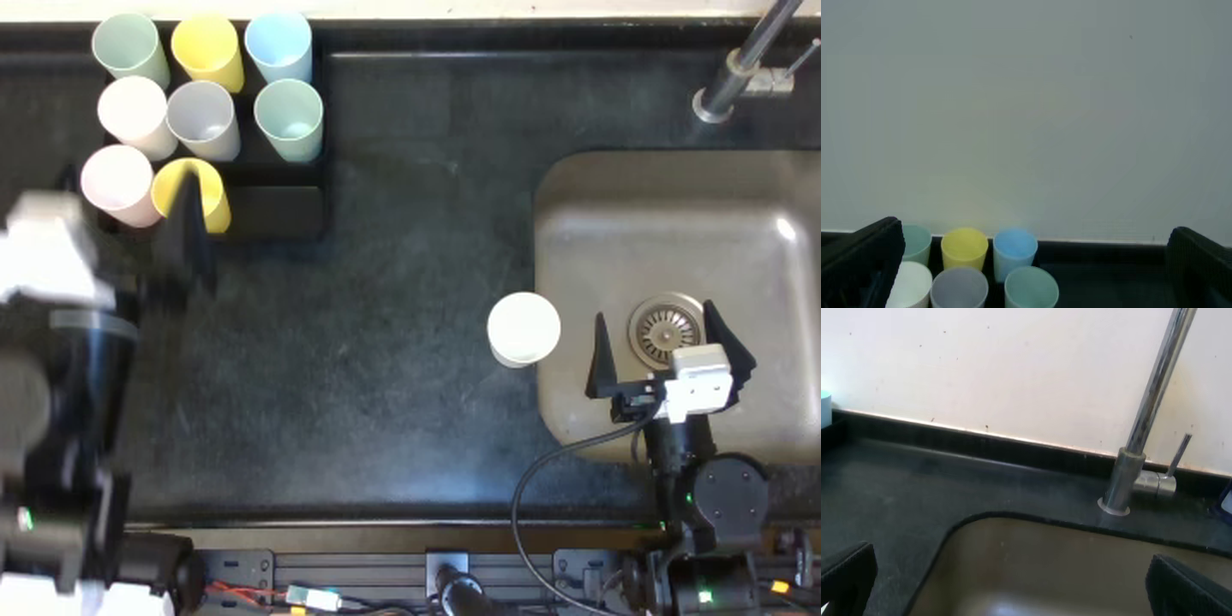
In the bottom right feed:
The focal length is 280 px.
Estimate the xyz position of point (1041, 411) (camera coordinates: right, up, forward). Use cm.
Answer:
(2.4, 8.5, 47.0)

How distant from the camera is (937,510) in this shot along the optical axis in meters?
0.353

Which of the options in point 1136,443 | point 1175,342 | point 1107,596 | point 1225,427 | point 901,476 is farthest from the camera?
point 1225,427

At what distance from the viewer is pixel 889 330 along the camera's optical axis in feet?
1.413

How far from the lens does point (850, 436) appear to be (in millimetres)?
489

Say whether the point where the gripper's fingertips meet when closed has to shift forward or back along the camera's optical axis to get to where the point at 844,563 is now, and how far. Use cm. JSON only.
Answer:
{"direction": "back", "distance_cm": 1.9}

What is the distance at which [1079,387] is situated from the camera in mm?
450

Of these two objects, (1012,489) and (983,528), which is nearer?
(983,528)

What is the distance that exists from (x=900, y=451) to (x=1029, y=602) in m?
0.346

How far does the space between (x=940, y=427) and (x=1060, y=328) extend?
0.250 meters

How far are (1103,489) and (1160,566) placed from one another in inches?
14.69

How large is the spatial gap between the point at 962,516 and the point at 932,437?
19.2cm

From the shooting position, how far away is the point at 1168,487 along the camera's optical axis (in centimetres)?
39.0

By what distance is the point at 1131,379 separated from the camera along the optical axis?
17.28 inches

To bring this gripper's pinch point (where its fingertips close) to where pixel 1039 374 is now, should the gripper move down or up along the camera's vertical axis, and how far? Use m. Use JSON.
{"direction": "up", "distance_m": 0.173}

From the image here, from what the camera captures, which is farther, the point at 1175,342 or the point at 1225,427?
the point at 1225,427

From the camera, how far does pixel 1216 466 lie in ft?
1.596

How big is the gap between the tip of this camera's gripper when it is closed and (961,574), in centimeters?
20.8

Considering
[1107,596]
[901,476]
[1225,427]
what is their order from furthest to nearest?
[1225,427], [901,476], [1107,596]

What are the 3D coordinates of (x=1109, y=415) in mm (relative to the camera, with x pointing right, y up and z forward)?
(135, 76, 465)

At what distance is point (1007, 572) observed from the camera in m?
0.293

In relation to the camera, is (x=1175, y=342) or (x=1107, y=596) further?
(x=1175, y=342)

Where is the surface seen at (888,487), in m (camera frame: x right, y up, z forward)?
(-0.194, -0.037, 0.383)

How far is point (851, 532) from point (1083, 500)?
12.08 inches

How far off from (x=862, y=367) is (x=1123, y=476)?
1.477 ft

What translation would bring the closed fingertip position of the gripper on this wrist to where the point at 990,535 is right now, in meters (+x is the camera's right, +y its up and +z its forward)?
(-0.038, -0.052, 0.237)

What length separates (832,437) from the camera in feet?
1.467
